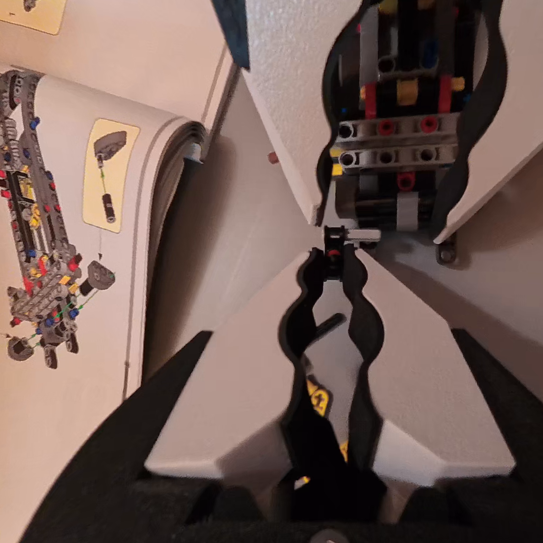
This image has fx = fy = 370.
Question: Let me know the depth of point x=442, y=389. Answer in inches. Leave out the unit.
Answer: 2.8

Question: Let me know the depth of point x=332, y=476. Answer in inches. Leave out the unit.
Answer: 6.1

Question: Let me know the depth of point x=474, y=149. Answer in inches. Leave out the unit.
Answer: 3.7

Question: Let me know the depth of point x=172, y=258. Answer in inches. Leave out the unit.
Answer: 7.8

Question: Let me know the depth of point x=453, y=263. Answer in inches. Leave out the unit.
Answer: 5.9

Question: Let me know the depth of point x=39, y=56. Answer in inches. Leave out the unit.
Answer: 8.9

